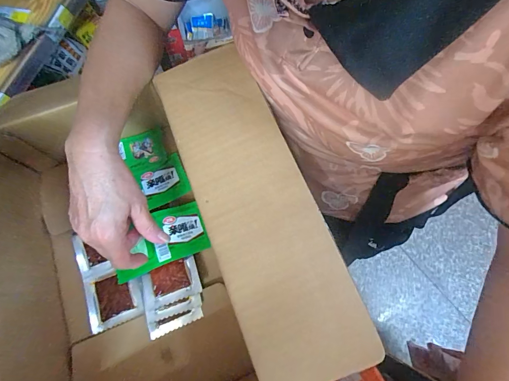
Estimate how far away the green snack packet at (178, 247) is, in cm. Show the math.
Opposite edges: (116, 271), (207, 234)
Physical span ≈ 12.9 cm
Span in pixels = √((207 − 116)² + (271 − 234)²) = 98 px
Focal length ≈ 310 px
Depth = focal length × physical span ÷ span in pixels = 310 × 12.9 ÷ 98 = 40.8 cm
